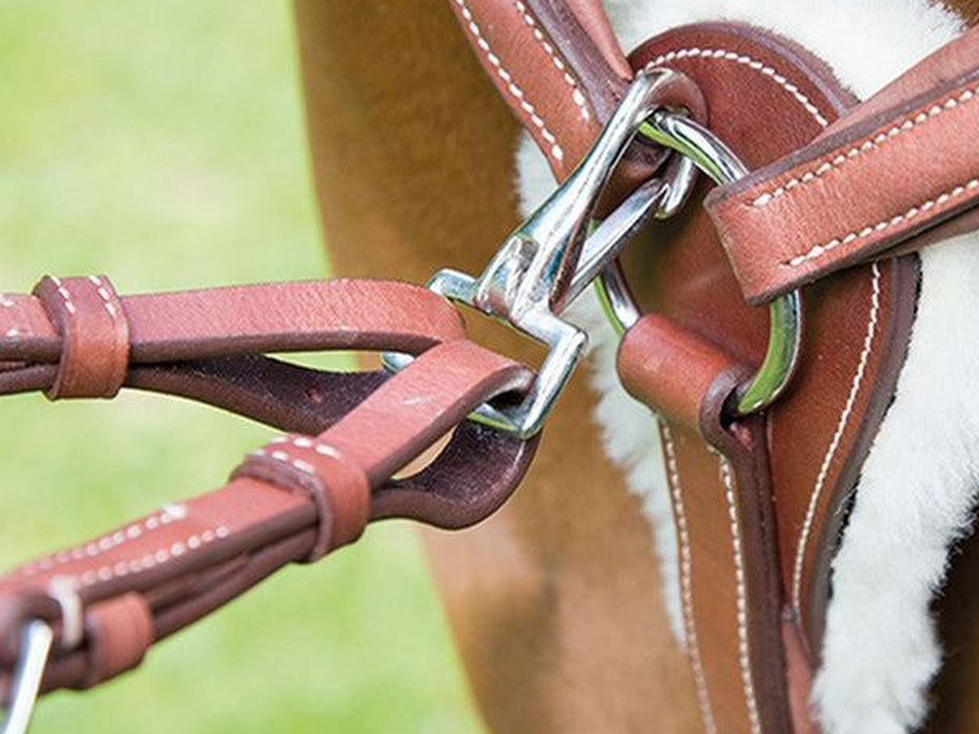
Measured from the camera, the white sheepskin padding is 47 centimetres away.
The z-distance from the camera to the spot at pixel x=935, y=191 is 44 centimetres.
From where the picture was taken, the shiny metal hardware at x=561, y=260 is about 46 centimetres away.
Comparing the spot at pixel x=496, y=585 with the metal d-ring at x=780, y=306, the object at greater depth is the spot at pixel x=496, y=585.
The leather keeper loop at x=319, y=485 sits 42 centimetres from the camera.
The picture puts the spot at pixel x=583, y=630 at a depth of 59 centimetres.
